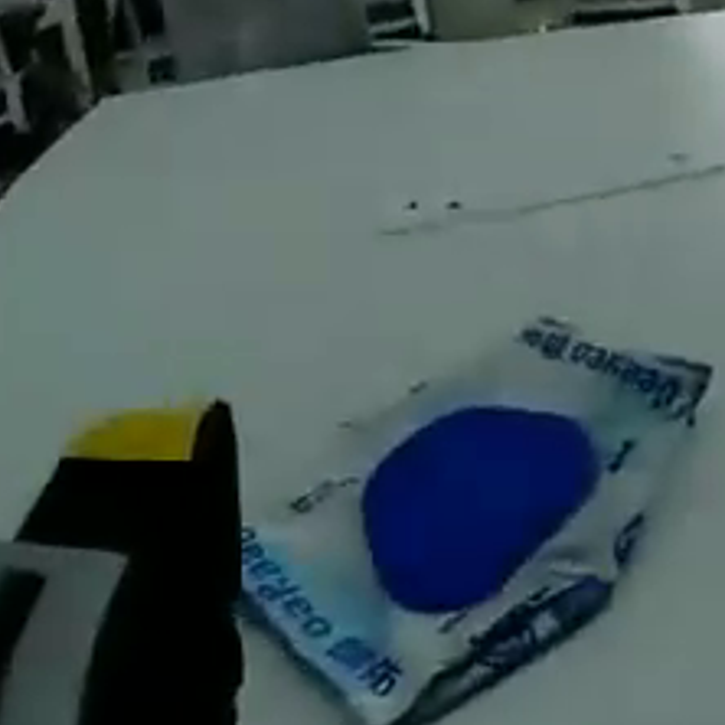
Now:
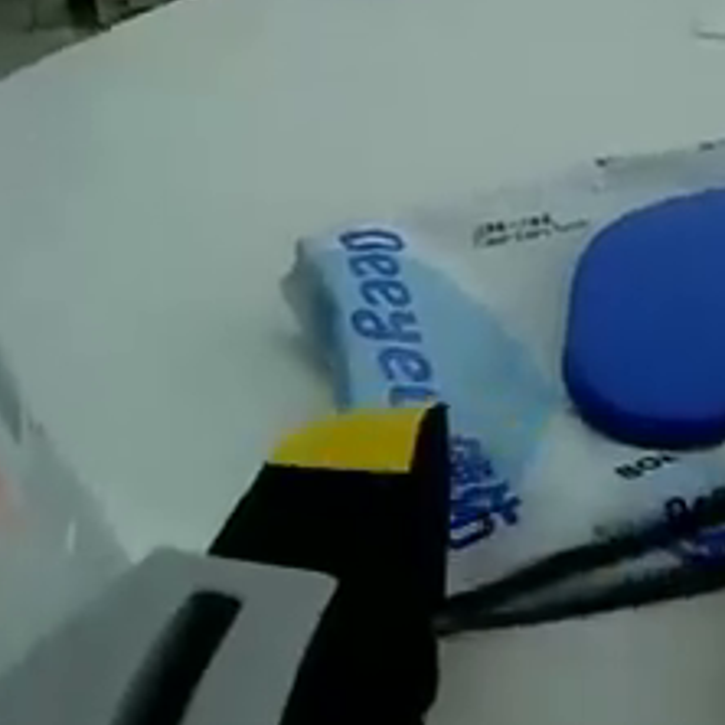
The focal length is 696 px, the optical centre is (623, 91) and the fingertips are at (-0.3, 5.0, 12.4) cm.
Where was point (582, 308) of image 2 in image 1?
[376, 538]
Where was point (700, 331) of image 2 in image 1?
[450, 532]
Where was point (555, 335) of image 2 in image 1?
[368, 559]
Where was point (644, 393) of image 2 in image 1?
[433, 581]
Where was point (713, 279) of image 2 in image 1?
[447, 495]
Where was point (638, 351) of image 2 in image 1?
[420, 555]
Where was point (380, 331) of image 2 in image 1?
[276, 593]
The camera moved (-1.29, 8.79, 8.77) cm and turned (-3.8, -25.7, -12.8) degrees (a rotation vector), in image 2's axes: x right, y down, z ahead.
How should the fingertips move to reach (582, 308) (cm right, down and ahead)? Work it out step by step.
Same point in image 1: (376, 538)
Lens distortion: too large to triangulate
Depth: about 15.8 cm
Right of the camera: about -1.0 cm
Down from the camera: about 5.1 cm
Offset = (right, down, depth) - fingertips = (-1.0, 5.1, 15.8) - (-0.3, 5.0, 12.4) = (-0.7, 0.1, 3.4) cm
Between the fingers? no
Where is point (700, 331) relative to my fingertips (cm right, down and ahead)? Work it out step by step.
Same point in image 1: (450, 532)
Lens distortion: too large to triangulate
Depth: about 15.4 cm
Right of the camera: about 1.8 cm
Down from the camera: about 5.6 cm
Offset = (right, down, depth) - fingertips = (1.8, 5.6, 15.4) - (-0.3, 5.0, 12.4) = (2.1, 0.6, 3.0) cm
Between the fingers? no
